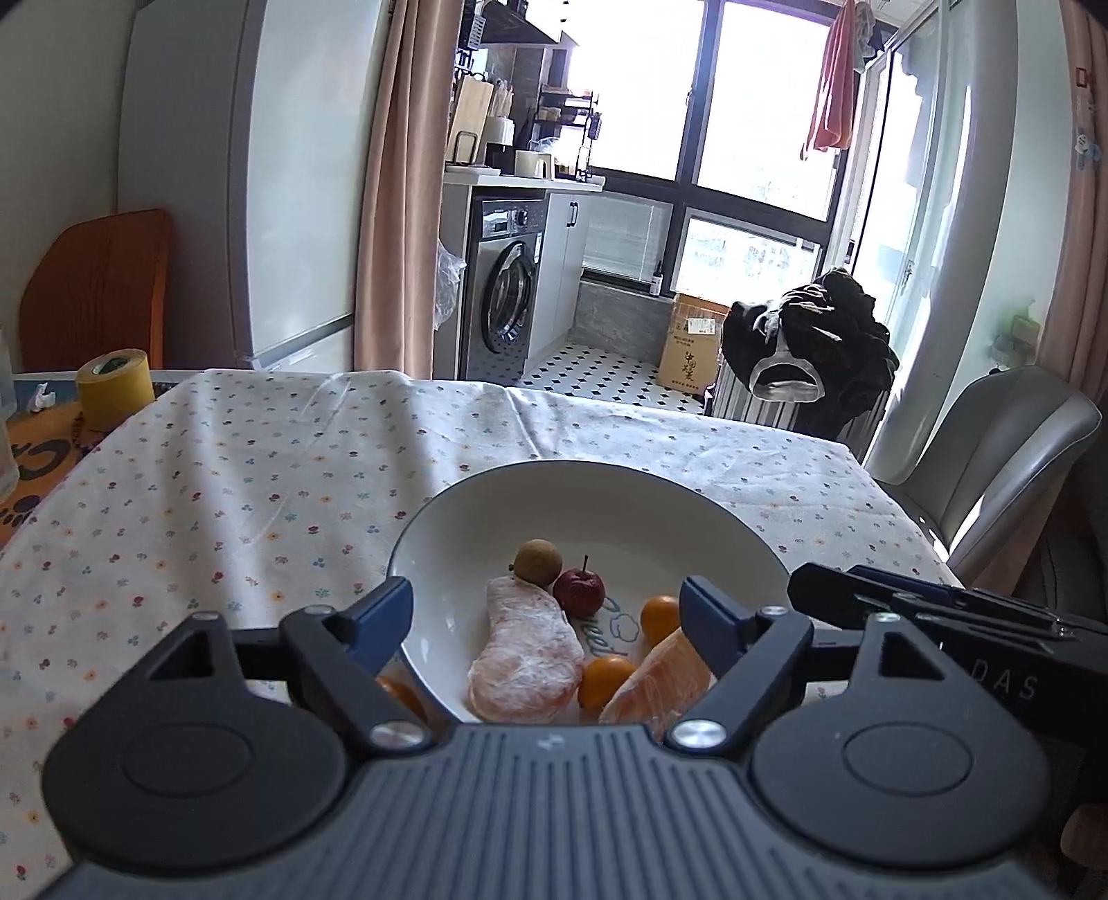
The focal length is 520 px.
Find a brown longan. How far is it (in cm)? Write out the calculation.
Location: (537, 563)
Opposite edges: (516, 553), (561, 571)
Apparent size = sqrt((561 - 516)**2 + (571 - 553)**2) = 48 px
True size ~ 2.5 cm
Depth = focal length * true size / apparent size = 520 * 2.5 / 48 = 27.1 cm
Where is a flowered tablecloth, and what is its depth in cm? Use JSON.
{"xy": [229, 484], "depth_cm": 30.1}
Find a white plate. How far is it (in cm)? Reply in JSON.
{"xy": [484, 512], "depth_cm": 28.4}
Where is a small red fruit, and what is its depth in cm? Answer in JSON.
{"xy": [579, 591], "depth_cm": 24.9}
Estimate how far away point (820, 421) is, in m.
1.082
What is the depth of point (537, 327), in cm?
226.0
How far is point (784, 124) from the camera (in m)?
1.951
